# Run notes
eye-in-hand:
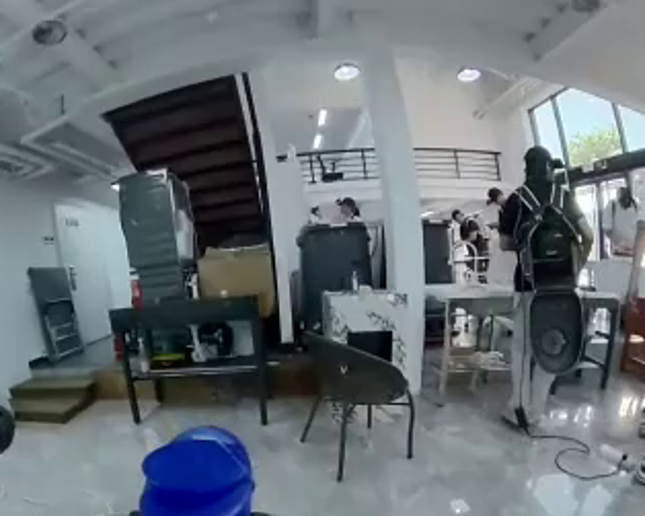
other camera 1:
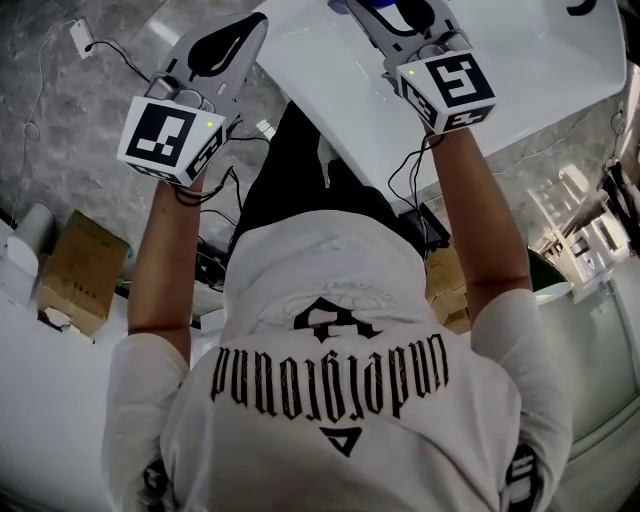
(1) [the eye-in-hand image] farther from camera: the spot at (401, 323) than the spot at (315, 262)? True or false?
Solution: false
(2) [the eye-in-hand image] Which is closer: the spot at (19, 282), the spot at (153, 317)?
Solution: the spot at (153, 317)
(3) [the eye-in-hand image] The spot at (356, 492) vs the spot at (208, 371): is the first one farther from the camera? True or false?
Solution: false
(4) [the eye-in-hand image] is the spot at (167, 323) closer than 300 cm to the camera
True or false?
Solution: true
